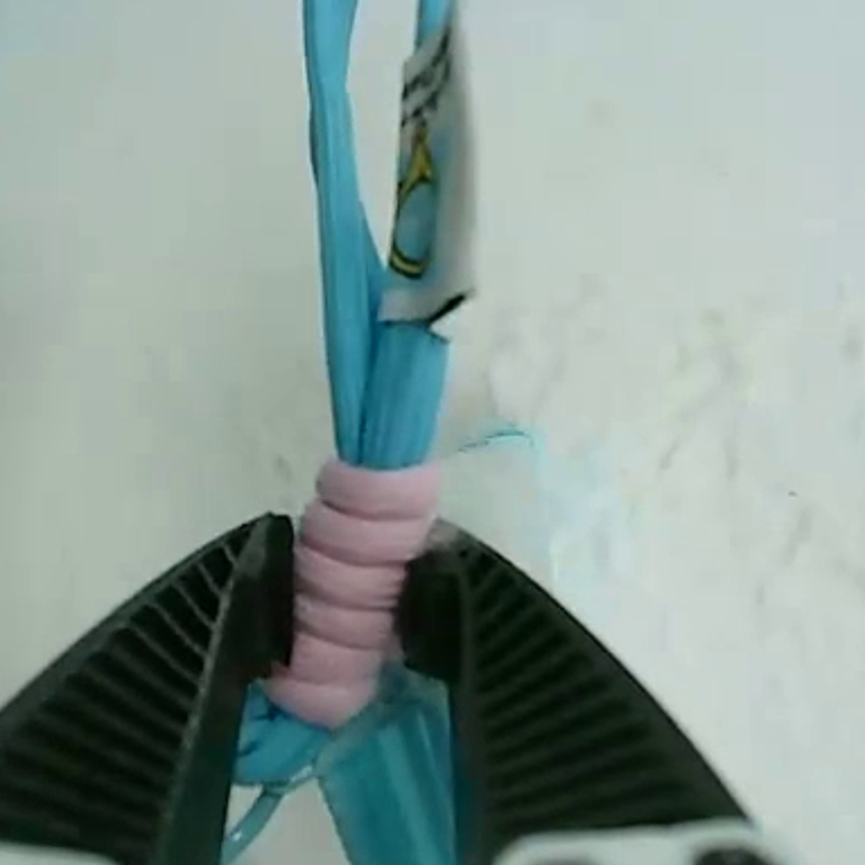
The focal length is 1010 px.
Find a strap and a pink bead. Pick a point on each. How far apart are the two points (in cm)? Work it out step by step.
Strap: pixel (353, 217), depth ~ 13.2 cm
Pink bead: pixel (351, 595), depth ~ 13.2 cm
Gap in the image plane ~ 4.9 cm
Depth gap = 13.2 - 13.2 = 0.0 cm
Total distance = sqrt(gap in the image plane**2 + depth gap**2) = sqrt(4.9**2 + 0.0**2) = 4.9 cm
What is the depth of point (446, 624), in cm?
12.4
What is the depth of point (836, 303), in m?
0.304
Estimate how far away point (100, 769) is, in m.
0.089
